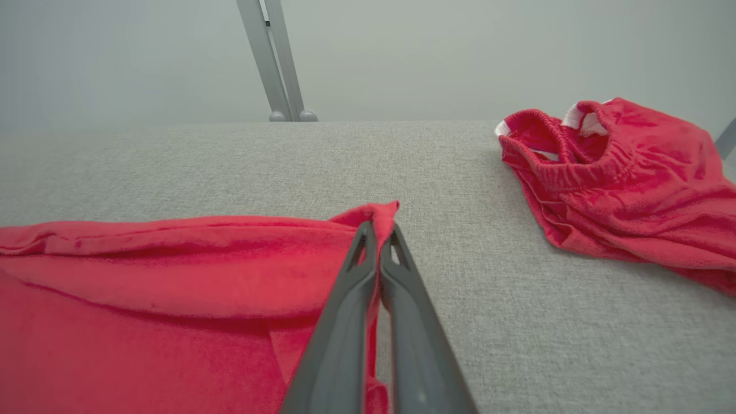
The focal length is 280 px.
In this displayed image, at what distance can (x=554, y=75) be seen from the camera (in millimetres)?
548

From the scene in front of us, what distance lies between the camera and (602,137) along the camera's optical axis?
0.187 meters

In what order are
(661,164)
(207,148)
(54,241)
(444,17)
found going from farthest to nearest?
(444,17), (207,148), (54,241), (661,164)

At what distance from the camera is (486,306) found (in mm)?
147

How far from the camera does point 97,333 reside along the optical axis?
0.140 metres

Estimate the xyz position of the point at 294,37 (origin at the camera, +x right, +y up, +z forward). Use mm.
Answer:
(-141, 325, 545)

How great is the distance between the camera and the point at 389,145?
27.3cm

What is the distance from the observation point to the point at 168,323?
5.61 inches

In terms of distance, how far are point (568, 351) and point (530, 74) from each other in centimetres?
58.0

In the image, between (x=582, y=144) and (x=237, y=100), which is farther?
(x=237, y=100)

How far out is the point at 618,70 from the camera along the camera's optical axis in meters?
0.528

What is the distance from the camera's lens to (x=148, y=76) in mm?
620

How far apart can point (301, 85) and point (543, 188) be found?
0.555 meters

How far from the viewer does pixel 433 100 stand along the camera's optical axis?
0.606 metres

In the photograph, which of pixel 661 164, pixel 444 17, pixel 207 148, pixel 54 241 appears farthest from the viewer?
pixel 444 17

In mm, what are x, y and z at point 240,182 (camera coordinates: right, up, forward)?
(-105, 19, 234)

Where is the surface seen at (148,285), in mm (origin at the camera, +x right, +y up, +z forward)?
(-114, -42, 145)

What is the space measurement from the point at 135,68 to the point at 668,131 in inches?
34.28

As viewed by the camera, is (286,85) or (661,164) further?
(286,85)

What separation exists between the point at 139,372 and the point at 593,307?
0.226 meters

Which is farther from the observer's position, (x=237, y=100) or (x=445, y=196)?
(x=237, y=100)

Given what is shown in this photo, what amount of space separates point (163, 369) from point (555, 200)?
22.9 cm

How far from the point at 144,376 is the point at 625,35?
778 millimetres
